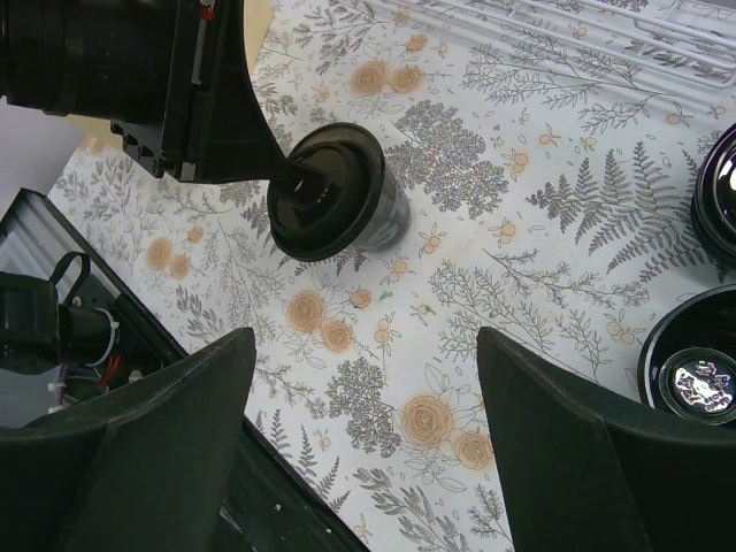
1. Straight-line distance, pixel (441, 69) to pixel (552, 116)? Measure in cm.
11.6
2. Camera-wise, pixel (552, 116) or pixel (294, 190), which is closer?
pixel (294, 190)
3. Is it pixel (369, 145) or pixel (64, 16) that's farther from the camera?
pixel (369, 145)
